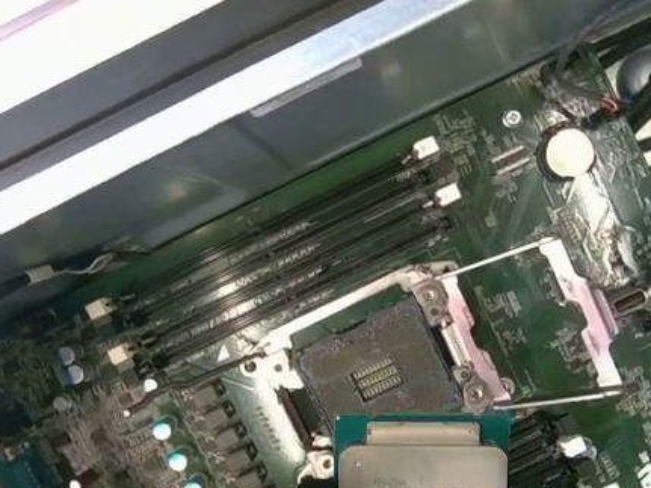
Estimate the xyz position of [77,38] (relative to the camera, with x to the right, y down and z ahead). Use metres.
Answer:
(-0.113, -0.094, 0.291)

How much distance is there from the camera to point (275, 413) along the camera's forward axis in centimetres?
26.1

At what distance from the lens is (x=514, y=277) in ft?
0.823

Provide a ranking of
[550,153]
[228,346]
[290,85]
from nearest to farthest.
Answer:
[290,85], [550,153], [228,346]

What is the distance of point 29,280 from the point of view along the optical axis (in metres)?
0.223

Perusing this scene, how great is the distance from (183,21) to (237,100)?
0.016 meters

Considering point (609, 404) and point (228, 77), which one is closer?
point (228, 77)

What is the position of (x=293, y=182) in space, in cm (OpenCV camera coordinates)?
(-1.3, -2.6, 26.0)

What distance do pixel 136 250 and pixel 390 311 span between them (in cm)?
11.2

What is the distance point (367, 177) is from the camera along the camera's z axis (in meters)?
0.253

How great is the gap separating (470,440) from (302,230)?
13.4cm

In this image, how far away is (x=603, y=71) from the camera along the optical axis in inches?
9.69

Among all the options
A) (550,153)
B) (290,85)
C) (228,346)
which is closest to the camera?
(290,85)

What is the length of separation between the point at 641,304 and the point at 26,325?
262 millimetres

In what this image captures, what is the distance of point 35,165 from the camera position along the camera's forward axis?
0.113 meters

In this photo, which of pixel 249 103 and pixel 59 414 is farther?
pixel 59 414

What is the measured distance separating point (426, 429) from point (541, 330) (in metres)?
0.122

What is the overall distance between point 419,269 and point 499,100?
8.0 cm

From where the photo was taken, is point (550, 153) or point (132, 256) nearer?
point (550, 153)

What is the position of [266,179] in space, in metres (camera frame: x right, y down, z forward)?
(-0.023, -0.025, 0.240)

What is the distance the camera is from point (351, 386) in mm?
256

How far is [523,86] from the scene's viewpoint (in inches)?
9.85

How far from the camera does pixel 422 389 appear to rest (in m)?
0.252
